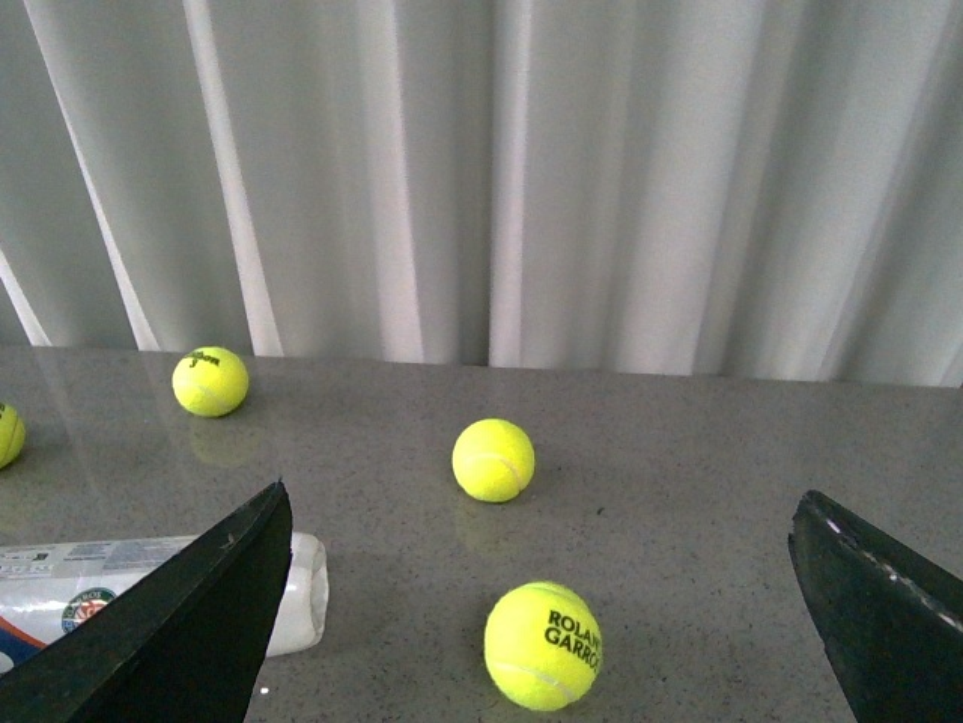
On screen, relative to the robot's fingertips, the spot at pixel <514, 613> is lower.
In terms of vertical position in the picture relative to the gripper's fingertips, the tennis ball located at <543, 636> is further down.
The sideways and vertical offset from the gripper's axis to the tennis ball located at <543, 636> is 2.5 centimeters right and 21.8 centimeters down.
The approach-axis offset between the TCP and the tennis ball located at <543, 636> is 13.2 centimeters.
